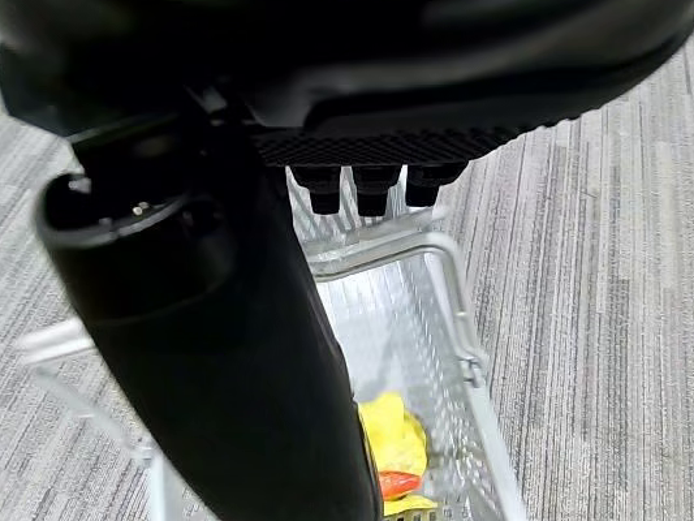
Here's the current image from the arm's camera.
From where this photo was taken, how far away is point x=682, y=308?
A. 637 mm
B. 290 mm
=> A
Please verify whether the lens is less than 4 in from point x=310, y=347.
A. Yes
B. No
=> A
